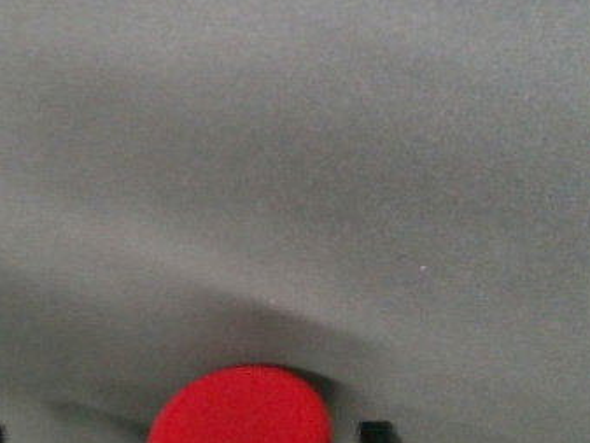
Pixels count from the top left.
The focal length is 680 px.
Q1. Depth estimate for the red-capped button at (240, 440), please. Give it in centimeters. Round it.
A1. 14 cm

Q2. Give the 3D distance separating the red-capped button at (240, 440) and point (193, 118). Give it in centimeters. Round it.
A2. 6 cm

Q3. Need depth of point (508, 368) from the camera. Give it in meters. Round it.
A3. 0.16 m

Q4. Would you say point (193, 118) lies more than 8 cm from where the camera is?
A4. Yes

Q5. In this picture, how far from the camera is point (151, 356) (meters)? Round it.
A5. 0.16 m

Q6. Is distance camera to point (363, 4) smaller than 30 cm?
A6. Yes

